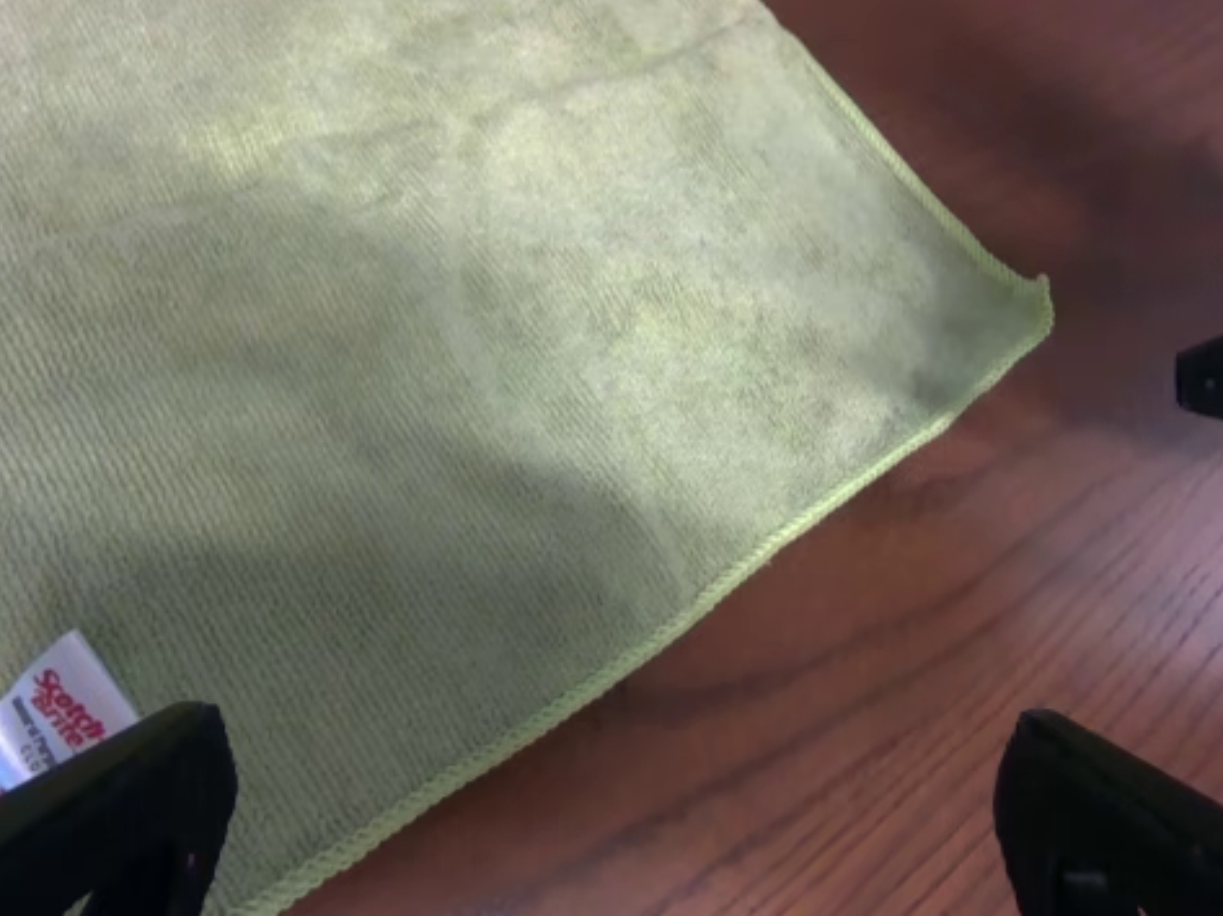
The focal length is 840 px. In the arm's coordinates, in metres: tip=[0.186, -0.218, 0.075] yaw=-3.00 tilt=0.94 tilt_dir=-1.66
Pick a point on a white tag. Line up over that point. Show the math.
White tag: pixel (63, 710)
Where the gripper would land: (473, 792)
Error right in the image ≈ -0.075 m
Error up in the image ≈ 0.011 m
Image right, in the arm's axes = (cos(yaw), sin(yaw)) = (cos(-3.00), sin(-3.00)) = (-0.990, -0.141)
Image up, in the arm's axes = (-sin(yaw), cos(yaw)) = (0.141, -0.990)
Move = error right × image right + error up × image up = -0.075 × (-0.990, -0.141) + 0.011 × (0.141, -0.990) = (0.076, 0.000) m
Target = tip + move = (0.186, -0.218) + (0.076, 0.000) = (0.262, -0.218) m
Distance to move = √(0.076² + 0.000²) = 0.076 m
Already lined up (within 0.02 m)? 0.076 ≥ 0.02, so no
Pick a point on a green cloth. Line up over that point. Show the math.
Green cloth: pixel (360, 319)
Where the gripper would land: (473, 792)
Error right in the image ≈ -0.036 m
Error up in the image ≈ 0.103 m
Image right, in the arm's axes = (cos(yaw), sin(yaw)) = (cos(-3.00), sin(-3.00)) = (-0.990, -0.141)
Image up, in the arm's axes = (-sin(yaw), cos(yaw)) = (0.141, -0.990)
Move = error right × image right + error up × image up = -0.036 × (-0.990, -0.141) + 0.103 × (0.141, -0.990) = (0.050, -0.097) m
Target = tip + move = (0.186, -0.218) + (0.050, -0.097) = (0.236, -0.315) m
Distance to move = √(0.050² + (-0.097)²) = 0.109 m
Already lined up (within 0.02 m)? 0.109 ≥ 0.02, so no
